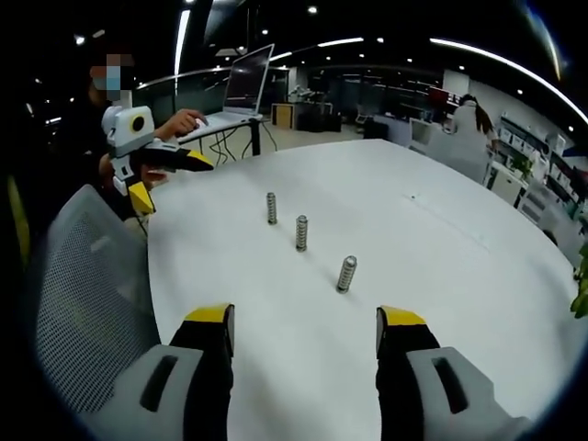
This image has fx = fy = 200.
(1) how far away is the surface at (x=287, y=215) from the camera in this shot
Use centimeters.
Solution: ~36.6cm
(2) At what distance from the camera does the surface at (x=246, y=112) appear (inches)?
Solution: ~20.9in
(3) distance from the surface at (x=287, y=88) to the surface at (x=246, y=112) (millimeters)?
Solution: ~5410mm
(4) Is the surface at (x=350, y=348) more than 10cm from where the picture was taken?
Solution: Yep
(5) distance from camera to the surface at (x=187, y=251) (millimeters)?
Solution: ~280mm
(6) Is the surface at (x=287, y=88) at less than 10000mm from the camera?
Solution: Yep
